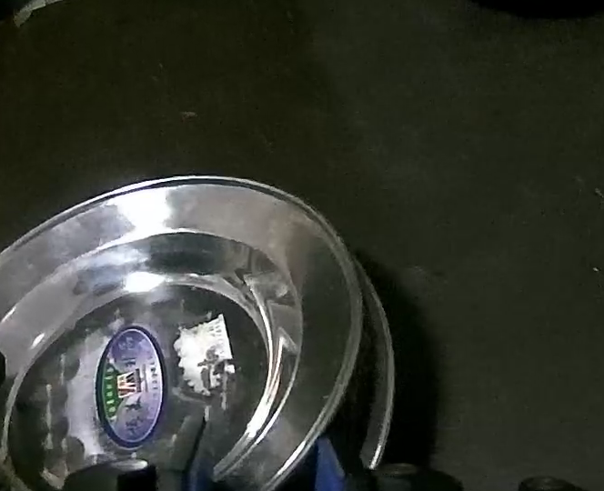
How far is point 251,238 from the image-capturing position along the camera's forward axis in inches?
8.05

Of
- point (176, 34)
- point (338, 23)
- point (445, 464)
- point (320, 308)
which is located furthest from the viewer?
point (176, 34)

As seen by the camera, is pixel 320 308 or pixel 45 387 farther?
pixel 45 387

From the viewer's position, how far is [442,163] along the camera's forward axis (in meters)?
0.283

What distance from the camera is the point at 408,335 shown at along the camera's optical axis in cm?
23.4

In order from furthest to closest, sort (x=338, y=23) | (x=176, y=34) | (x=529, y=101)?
1. (x=176, y=34)
2. (x=338, y=23)
3. (x=529, y=101)

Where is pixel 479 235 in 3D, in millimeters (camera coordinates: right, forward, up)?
(68, 253, 4)

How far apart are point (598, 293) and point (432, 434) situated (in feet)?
0.257

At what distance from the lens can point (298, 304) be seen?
181 millimetres

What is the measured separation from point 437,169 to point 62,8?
1.265ft

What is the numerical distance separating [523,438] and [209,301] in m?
0.107

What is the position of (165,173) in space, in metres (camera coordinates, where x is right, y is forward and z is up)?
(-0.068, 0.330, 0.036)

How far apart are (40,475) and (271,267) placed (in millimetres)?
92

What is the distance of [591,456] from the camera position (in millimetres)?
187

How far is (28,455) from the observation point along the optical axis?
18.2cm

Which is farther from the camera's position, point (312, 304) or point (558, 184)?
point (558, 184)

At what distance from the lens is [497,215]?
0.845 ft

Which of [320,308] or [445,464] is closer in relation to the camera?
[320,308]

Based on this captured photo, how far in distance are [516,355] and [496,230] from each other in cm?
5.6

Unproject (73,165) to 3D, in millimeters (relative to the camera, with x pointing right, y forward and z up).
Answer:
(-127, 359, 45)

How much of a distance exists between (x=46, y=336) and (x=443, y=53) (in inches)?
9.35

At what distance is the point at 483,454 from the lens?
0.652 ft

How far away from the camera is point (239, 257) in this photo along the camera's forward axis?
0.204 metres
